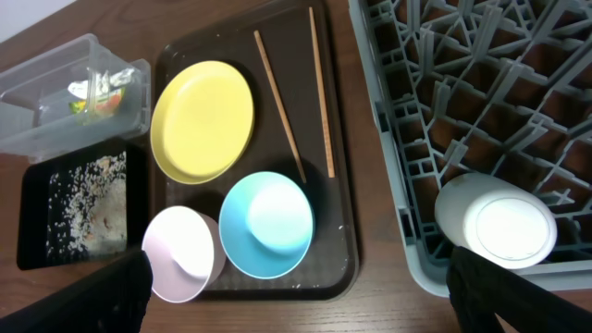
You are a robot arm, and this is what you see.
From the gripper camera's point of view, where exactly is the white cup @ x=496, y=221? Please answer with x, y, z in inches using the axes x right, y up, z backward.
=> (5.6, -1.6, -8.2)
